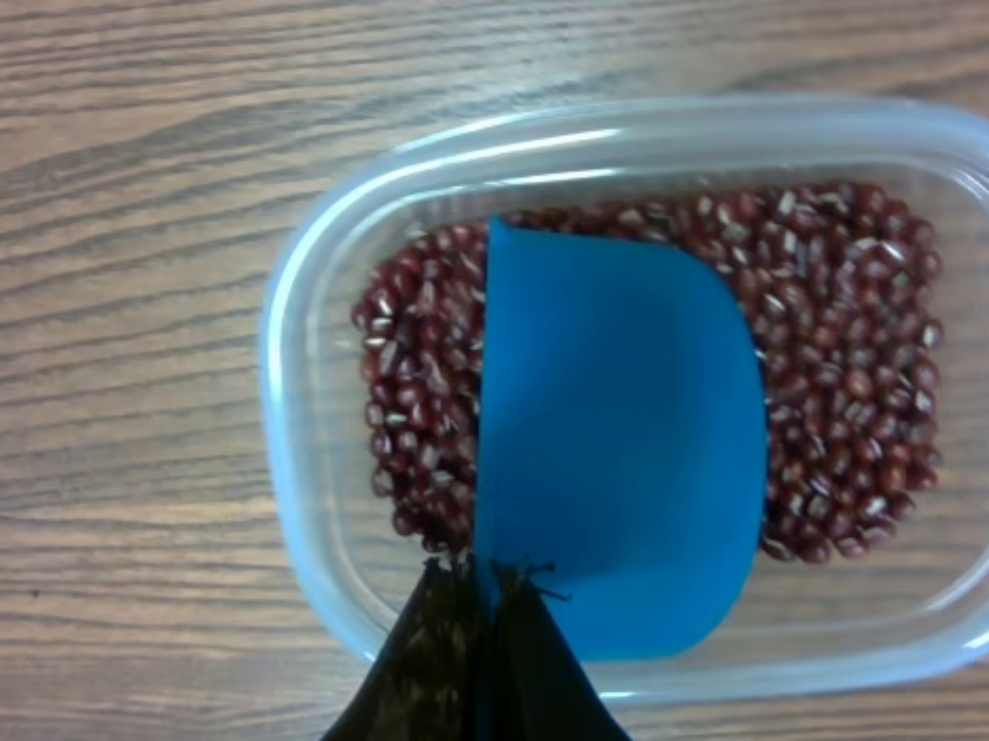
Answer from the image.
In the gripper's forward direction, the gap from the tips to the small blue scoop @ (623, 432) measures 2.5 centimetres.
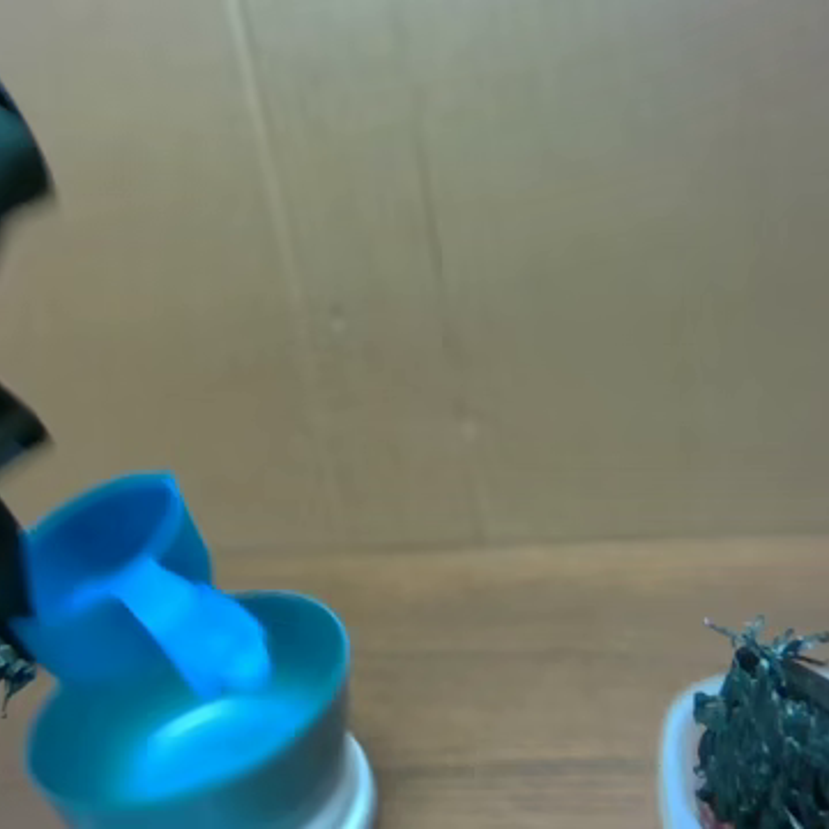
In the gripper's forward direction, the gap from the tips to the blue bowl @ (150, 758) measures 23.1 centimetres.
